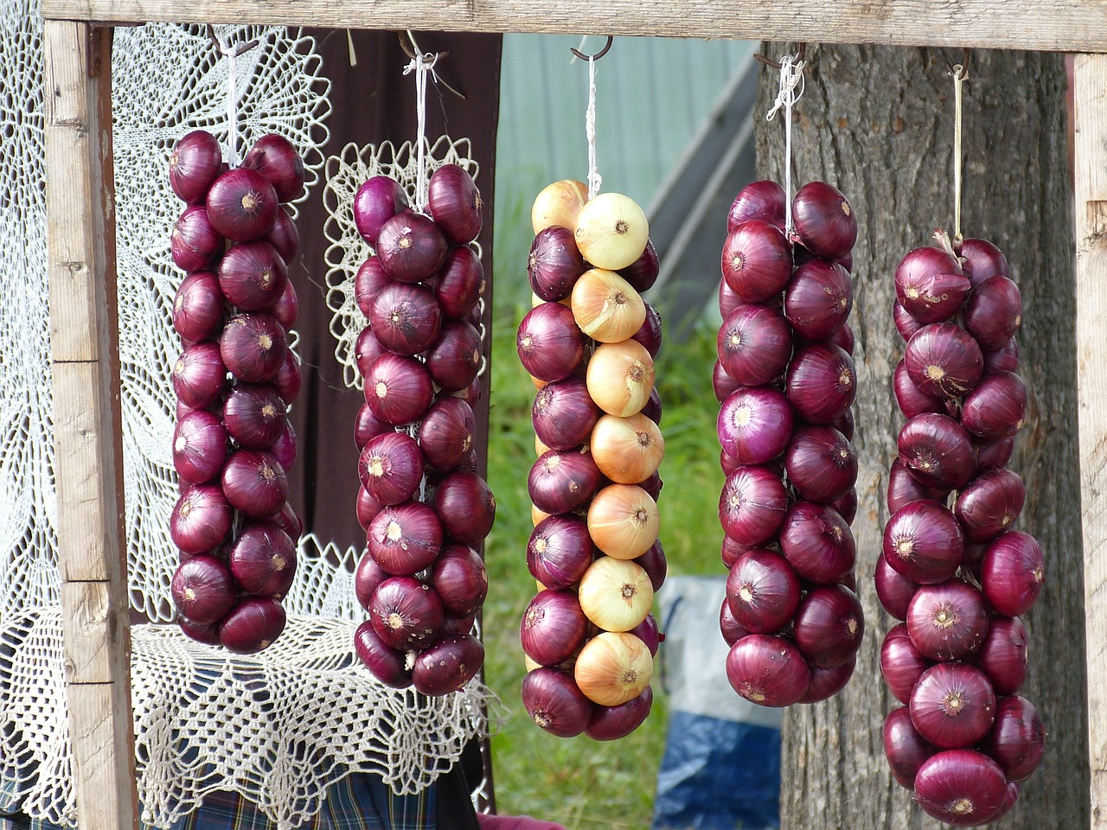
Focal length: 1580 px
<question>Please tell me how long the white loop of string at pixel (787,103) is.</question>
<answer>13.4 centimeters</answer>
<question>What width must the gripper clear to close on the red onion at pixel (952,705)?</question>
<answer>6.2 centimeters</answer>
<question>Does the yellow onion at pixel (616,593) measure wider than 10 centimeters across?</question>
<answer>No</answer>
